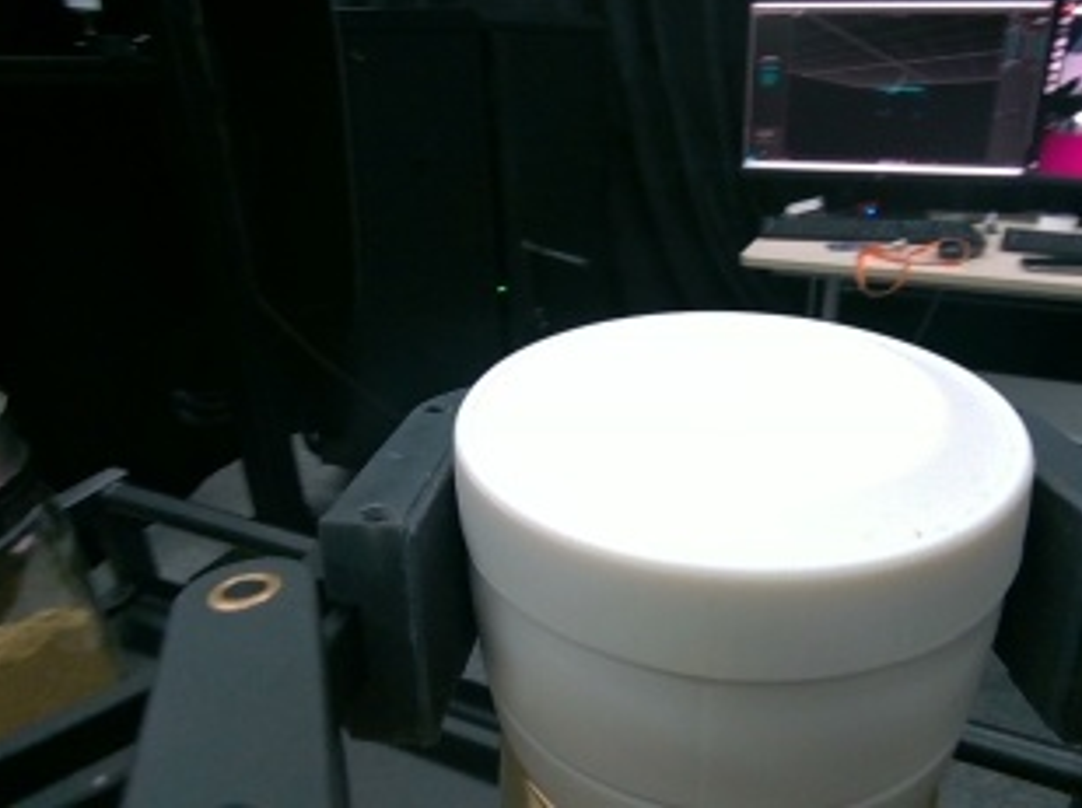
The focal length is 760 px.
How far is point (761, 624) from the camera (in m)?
0.06
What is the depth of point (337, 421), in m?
1.89
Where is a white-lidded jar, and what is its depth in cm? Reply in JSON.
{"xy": [744, 547], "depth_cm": 6.2}
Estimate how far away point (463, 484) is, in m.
0.07
